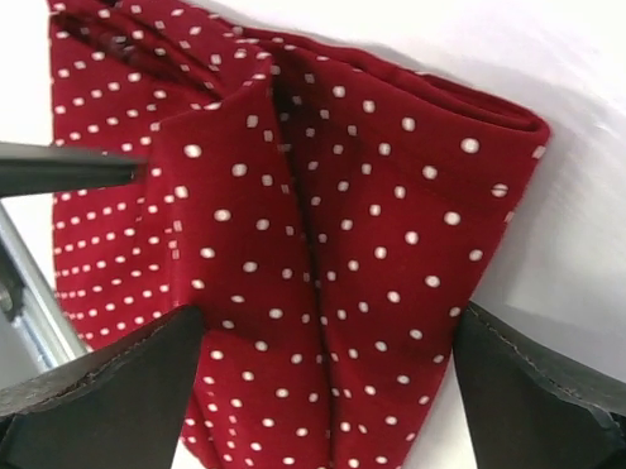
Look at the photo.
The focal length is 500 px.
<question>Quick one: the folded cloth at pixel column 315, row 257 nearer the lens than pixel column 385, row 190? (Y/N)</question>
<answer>N</answer>
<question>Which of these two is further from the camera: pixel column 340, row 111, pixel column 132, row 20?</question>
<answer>pixel column 132, row 20</answer>
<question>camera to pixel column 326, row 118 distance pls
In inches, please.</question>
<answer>5.6 in</answer>
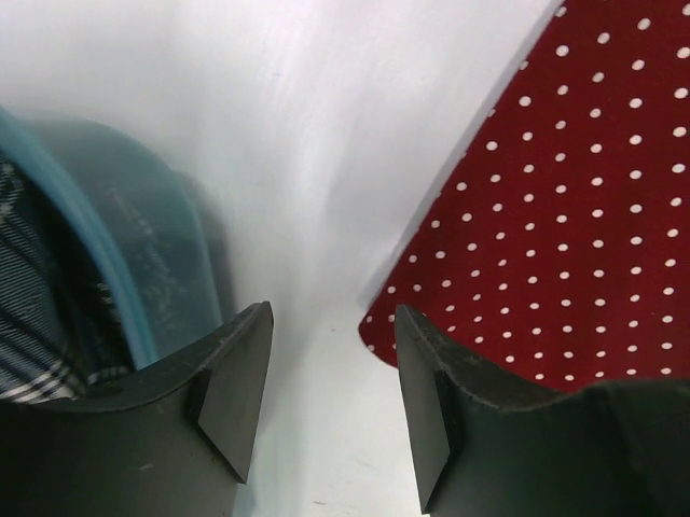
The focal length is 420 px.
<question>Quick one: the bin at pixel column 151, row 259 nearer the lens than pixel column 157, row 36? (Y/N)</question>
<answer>Y</answer>
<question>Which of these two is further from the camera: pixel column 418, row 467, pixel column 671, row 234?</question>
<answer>pixel column 671, row 234</answer>
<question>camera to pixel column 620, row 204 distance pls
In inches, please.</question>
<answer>6.0 in</answer>
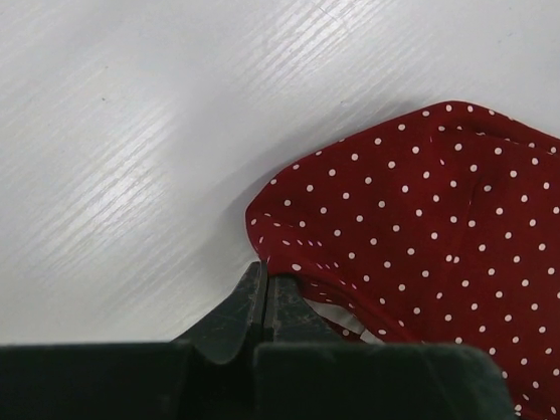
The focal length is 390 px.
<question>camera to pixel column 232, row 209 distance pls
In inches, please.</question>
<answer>7.8 in</answer>
